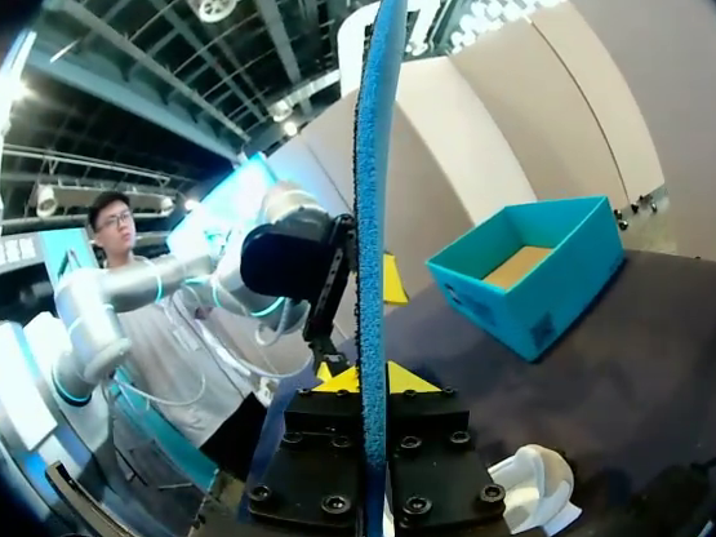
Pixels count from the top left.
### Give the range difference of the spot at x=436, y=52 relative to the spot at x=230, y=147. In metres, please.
-1.49

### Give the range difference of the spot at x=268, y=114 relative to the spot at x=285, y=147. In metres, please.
4.09

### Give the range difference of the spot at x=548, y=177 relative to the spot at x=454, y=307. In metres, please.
1.02

